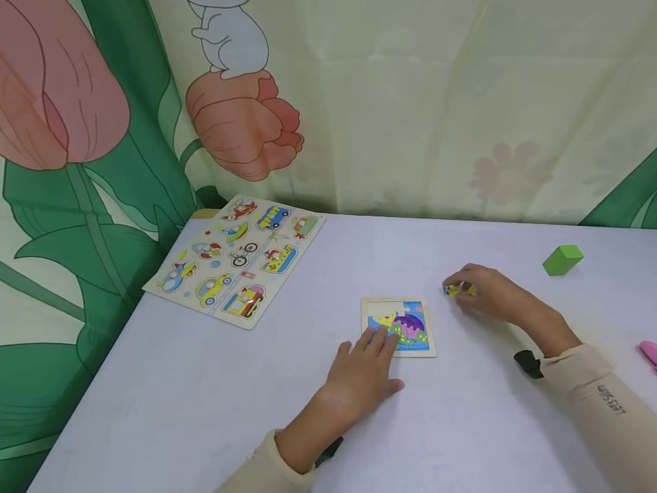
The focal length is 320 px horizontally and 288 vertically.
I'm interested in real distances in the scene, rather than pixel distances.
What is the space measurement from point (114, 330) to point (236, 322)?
0.698 feet

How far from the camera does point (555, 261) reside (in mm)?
533

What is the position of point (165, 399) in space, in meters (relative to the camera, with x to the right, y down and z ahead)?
(-0.228, 0.237, 0.461)

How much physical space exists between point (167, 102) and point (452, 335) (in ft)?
2.227

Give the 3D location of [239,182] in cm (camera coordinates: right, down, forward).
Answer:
(-19.7, -15.7, 72.4)

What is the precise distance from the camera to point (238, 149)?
0.619 metres

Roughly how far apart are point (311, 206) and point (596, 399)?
61.4cm

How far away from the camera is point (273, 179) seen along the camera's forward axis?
28.99 inches

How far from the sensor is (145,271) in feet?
2.070

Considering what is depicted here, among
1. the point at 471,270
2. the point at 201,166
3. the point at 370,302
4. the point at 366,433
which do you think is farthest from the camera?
the point at 201,166

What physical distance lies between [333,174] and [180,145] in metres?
0.322

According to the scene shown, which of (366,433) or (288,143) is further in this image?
(288,143)

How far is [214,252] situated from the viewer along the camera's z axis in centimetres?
62.7

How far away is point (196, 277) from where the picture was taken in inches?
23.29

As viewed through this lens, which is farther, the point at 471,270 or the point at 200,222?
the point at 200,222

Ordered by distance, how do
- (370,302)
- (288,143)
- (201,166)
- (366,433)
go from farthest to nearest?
(201,166)
(288,143)
(370,302)
(366,433)

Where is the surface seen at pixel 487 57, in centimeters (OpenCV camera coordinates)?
(23.2, -30.2, 45.1)

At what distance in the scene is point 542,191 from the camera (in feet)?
2.016

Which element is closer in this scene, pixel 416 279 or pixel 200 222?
pixel 416 279

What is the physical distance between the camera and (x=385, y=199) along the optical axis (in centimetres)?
69.9

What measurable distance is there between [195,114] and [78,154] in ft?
0.634

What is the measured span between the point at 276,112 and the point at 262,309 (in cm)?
39.0

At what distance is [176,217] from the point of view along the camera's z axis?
0.691m
